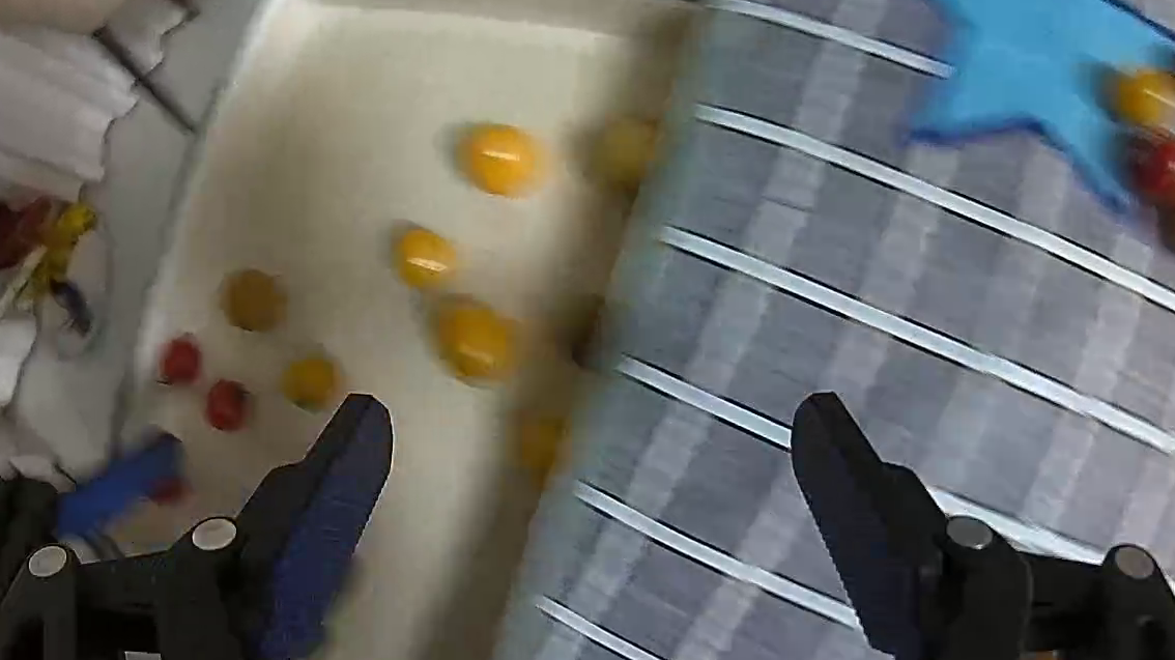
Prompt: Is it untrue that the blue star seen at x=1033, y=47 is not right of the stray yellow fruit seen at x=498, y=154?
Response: yes

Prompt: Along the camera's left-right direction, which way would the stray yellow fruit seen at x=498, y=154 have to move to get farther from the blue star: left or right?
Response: left

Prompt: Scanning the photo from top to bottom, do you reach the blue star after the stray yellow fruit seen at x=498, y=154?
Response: no

